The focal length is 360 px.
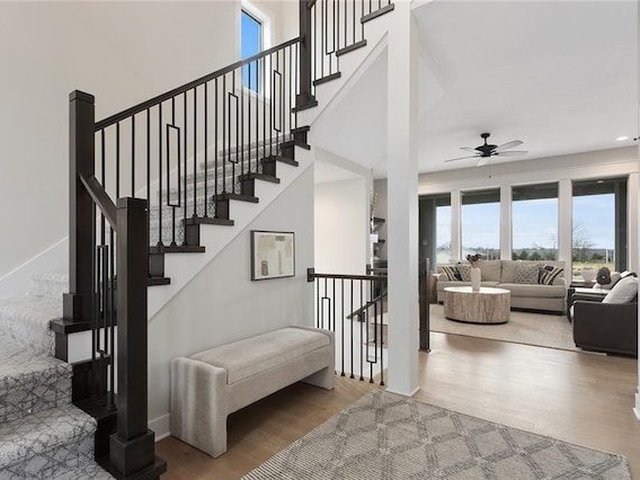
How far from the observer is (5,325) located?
7.76ft

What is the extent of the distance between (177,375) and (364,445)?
1.25 meters

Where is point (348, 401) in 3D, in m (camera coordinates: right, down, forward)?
(0.23, 1.29, 2.84)

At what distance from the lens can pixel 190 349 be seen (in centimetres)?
255

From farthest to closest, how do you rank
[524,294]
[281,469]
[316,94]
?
[524,294] > [316,94] > [281,469]

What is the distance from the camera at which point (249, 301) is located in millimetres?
3043

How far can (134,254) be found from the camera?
5.23ft

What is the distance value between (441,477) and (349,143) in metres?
3.45

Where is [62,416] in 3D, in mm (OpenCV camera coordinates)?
(-1209, 828, 1681)

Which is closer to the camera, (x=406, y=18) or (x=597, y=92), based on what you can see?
(x=406, y=18)

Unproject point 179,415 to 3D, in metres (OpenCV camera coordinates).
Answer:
(-0.90, 1.12, 2.28)

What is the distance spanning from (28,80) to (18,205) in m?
0.98

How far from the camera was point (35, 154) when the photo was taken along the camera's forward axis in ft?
9.35

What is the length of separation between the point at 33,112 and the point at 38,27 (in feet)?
2.22

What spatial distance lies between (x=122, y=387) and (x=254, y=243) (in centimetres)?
162

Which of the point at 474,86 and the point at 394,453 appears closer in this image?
the point at 394,453

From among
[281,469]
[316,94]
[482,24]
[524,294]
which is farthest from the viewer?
[524,294]

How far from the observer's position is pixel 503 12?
281cm

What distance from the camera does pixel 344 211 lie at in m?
5.67

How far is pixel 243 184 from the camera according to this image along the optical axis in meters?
3.03

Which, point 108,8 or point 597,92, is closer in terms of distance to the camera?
point 108,8

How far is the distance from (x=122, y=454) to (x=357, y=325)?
165 inches

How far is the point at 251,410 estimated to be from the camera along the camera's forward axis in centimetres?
273
